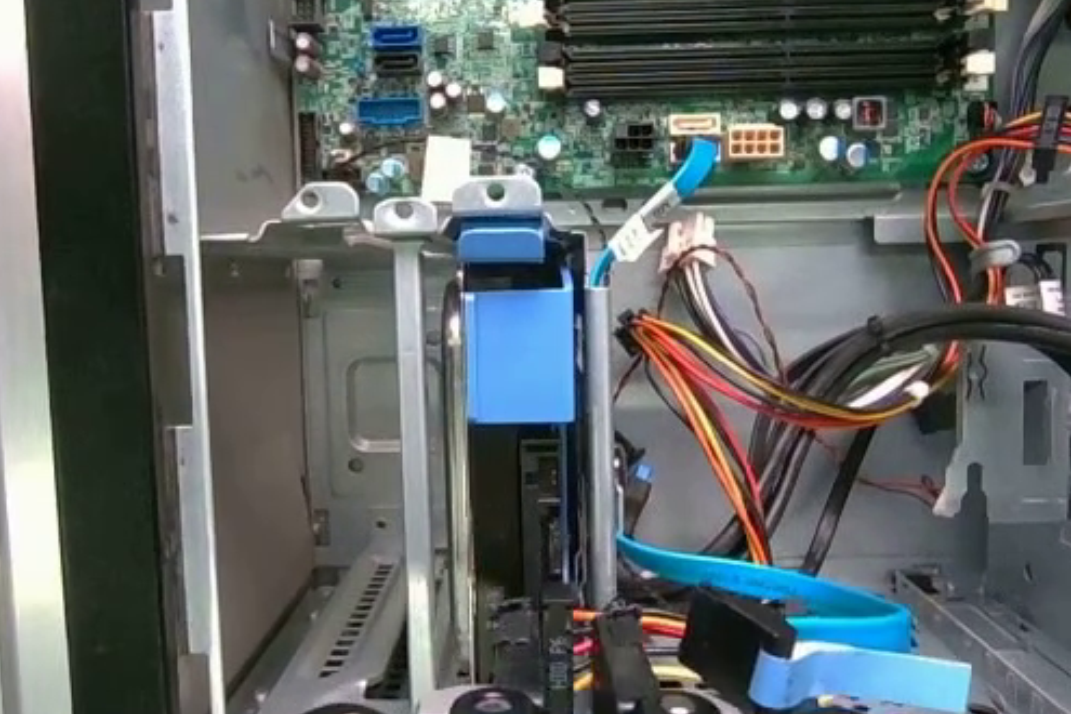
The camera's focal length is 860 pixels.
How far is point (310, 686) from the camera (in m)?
0.215
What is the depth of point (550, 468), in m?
0.174
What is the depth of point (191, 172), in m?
0.158
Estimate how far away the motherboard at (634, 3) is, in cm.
28.6
